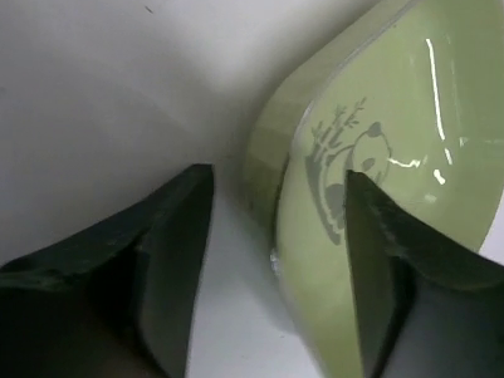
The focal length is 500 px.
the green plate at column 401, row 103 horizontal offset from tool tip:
right 4.6cm
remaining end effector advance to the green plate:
4.3cm
